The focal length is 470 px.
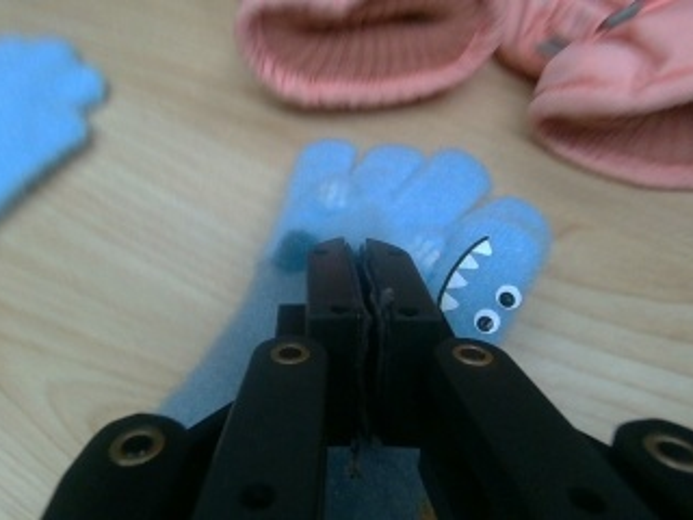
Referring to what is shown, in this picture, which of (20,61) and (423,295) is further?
(20,61)

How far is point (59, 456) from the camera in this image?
0.113 meters

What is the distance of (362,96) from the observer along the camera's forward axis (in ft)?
0.581

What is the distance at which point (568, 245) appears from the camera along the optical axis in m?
0.165

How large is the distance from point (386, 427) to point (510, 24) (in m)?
0.183

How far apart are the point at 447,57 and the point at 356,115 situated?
4.0 centimetres

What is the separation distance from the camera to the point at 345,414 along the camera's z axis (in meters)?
0.077

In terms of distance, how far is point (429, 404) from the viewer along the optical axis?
7.5cm

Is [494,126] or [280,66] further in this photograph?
[494,126]

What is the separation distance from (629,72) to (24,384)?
20.2 cm

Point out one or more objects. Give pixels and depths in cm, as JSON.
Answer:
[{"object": "blue glove", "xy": [410, 213], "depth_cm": 11.8}]

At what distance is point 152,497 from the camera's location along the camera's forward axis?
49 mm

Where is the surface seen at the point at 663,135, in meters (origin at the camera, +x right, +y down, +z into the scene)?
(0.113, -0.045, 0.178)

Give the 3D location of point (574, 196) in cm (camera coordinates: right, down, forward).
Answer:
(8.2, -2.3, 17.7)

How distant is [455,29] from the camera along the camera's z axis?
0.589 ft

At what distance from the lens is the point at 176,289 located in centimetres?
14.0

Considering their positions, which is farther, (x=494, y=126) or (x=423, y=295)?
(x=494, y=126)
